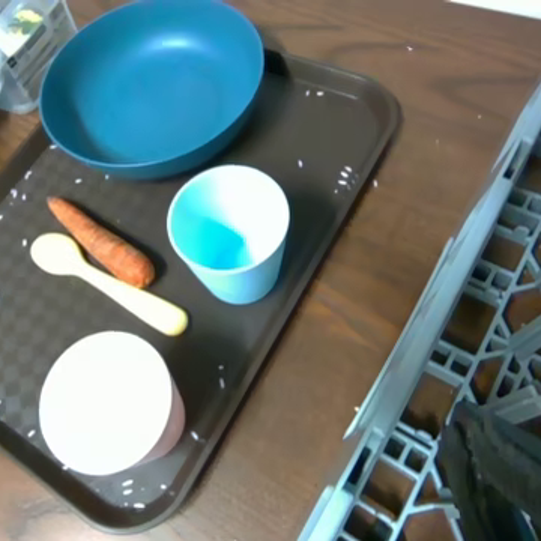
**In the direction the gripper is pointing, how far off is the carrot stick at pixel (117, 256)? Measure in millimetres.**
271

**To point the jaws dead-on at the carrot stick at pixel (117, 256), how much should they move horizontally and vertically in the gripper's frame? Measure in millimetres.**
68 left and 75 down

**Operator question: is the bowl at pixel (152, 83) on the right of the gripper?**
Nope.

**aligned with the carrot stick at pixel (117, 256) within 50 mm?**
Nope.

